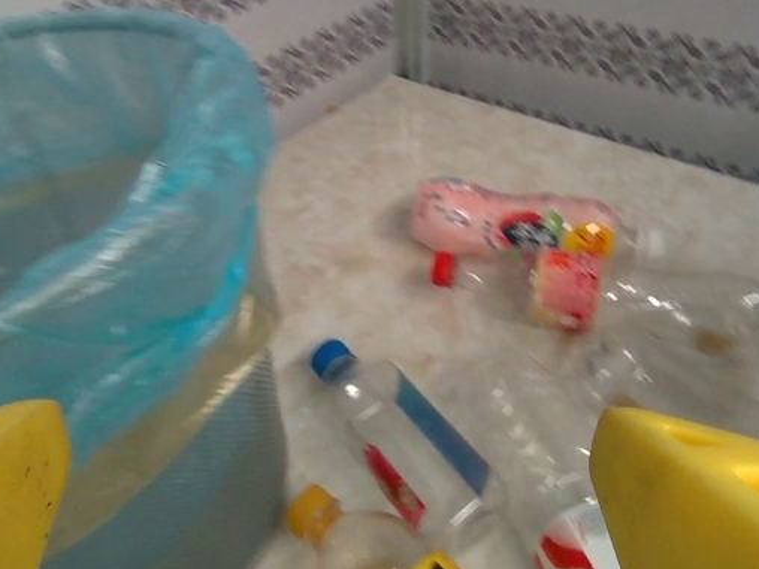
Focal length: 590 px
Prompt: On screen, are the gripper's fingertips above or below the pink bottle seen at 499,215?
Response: Below.

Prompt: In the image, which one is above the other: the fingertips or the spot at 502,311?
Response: The spot at 502,311.

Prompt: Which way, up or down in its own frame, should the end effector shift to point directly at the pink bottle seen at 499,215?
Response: Down.

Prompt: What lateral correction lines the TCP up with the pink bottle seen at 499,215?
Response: Right: 14.7 cm.

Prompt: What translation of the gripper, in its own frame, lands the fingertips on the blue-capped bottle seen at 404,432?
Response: Right: 4.9 cm, down: 21.7 cm and forward: 21.1 cm.

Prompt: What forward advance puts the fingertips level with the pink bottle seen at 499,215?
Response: Approx. 39.0 cm.

